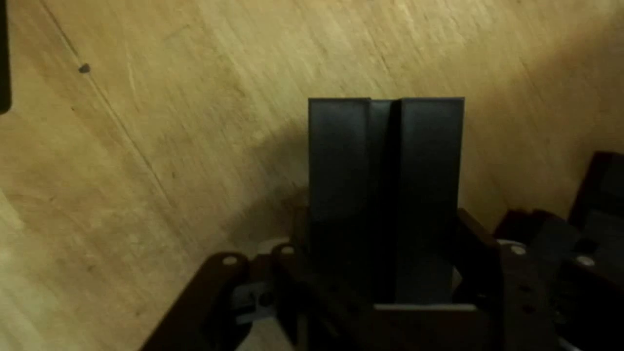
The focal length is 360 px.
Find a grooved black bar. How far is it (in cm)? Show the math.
Location: (432, 116)
Edge pixels: (399, 199), (456, 201)
Size in the image = √((456 − 399)² + (201 − 199)²) = 57 px
True size ≈ 2.5 cm
Distance from the camera = focal length × true size ÷ size in the image = 360 × 2.5 ÷ 57 = 15.8 cm
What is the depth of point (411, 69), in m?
0.222
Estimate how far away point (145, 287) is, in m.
0.222
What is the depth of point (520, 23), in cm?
22.5
